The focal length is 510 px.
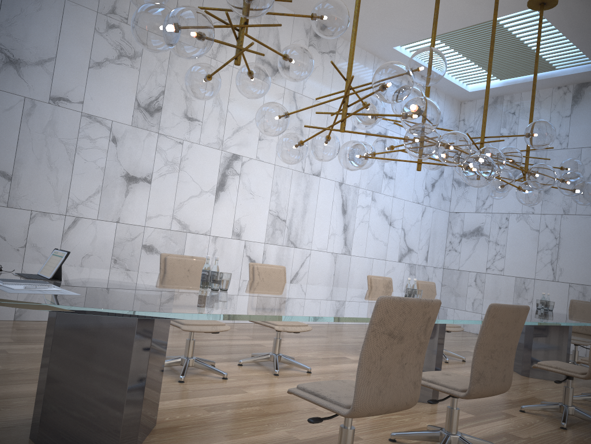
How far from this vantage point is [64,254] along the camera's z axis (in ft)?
8.88

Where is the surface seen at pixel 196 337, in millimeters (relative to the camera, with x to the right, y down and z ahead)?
(-1191, 1385, 6157)

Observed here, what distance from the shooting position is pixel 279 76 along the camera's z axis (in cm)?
810

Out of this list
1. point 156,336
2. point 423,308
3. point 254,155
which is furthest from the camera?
point 254,155

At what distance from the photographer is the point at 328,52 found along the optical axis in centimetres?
878

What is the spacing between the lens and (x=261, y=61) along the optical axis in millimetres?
7865

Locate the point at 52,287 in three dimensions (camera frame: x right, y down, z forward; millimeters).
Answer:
(-1085, 289, 2282)

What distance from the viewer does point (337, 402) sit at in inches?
96.5

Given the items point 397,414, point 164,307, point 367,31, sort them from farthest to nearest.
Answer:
point 367,31 → point 397,414 → point 164,307

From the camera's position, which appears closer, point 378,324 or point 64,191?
point 378,324

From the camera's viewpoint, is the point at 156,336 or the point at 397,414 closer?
the point at 156,336

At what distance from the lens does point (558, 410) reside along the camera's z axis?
14.7 ft

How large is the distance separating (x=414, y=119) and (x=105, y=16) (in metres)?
4.53

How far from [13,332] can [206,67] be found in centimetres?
338

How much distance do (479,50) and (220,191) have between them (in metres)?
5.25

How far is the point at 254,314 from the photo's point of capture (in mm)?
2326

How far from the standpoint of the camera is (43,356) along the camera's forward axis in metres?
2.69

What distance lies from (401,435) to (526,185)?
3327 millimetres

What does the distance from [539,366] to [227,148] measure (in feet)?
16.3

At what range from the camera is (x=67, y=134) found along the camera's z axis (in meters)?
6.06

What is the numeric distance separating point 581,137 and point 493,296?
11.3 ft

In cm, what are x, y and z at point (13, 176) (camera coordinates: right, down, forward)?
(-314, -51, 570)

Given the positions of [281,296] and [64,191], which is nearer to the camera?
[281,296]
